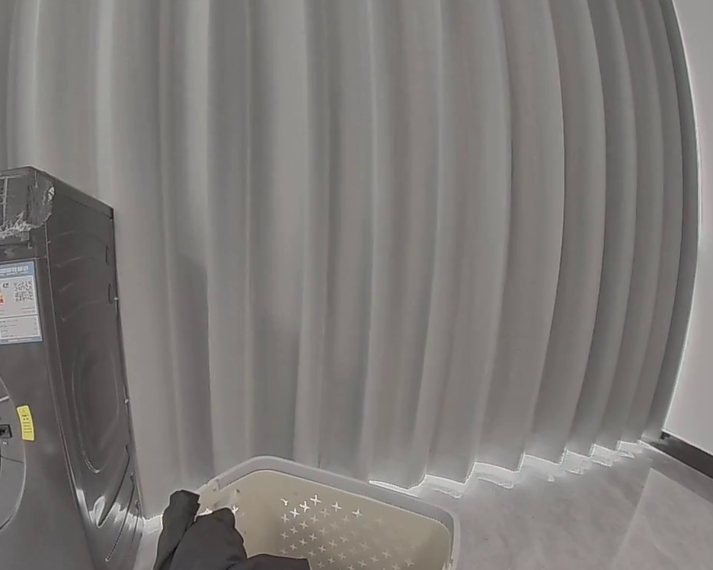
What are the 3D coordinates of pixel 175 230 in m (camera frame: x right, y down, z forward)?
(-0.432, -0.152, 0.927)

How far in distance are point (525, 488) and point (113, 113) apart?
1.649 meters

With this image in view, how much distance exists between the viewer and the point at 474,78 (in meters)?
1.156

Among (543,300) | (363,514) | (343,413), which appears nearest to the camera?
(363,514)

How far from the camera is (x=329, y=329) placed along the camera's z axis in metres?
1.076

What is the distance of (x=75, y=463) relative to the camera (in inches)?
17.80

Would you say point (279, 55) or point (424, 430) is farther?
point (424, 430)

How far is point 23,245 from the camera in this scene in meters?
0.412

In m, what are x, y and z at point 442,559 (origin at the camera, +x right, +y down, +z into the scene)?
(0.144, 0.377, 0.481)

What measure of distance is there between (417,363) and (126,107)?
100.0cm

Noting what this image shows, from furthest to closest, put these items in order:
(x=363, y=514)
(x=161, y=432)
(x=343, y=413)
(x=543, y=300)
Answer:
1. (x=543, y=300)
2. (x=343, y=413)
3. (x=161, y=432)
4. (x=363, y=514)

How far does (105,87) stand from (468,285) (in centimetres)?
107.8

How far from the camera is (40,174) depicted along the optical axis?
0.441 m

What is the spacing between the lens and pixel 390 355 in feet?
3.646

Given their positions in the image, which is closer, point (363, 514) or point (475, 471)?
point (363, 514)

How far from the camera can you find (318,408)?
3.407 feet

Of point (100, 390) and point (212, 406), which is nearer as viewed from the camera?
point (100, 390)

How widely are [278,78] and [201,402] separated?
33.26 inches

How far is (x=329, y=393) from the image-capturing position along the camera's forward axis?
107.8 cm

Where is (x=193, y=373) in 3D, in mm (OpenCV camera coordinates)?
(-408, 212, 924)

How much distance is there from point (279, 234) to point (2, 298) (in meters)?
0.666

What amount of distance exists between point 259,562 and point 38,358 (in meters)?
0.410

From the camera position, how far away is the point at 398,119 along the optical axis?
1065mm
